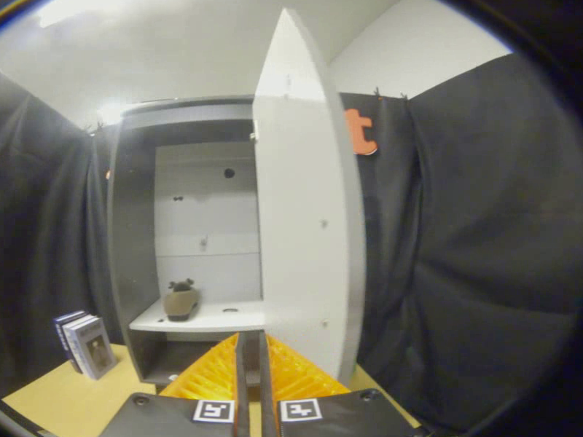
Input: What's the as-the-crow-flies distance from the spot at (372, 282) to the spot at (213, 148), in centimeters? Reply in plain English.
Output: distance from the spot at (372, 282) to the spot at (213, 148) is roughly 90.3 cm
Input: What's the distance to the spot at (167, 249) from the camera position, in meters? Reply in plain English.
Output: Relative to the camera, the spot at (167, 249) sits at a depth of 0.699 m.
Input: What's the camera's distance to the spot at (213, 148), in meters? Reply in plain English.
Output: From the lens, the spot at (213, 148) is about 0.779 m away.
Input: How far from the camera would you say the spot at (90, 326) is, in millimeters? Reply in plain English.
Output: Along the camera's viewing axis, the spot at (90, 326) is 477 mm out.
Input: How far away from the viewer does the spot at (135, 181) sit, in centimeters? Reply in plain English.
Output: Along the camera's viewing axis, the spot at (135, 181) is 54.2 cm out.
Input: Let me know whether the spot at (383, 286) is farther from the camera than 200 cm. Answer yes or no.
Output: no
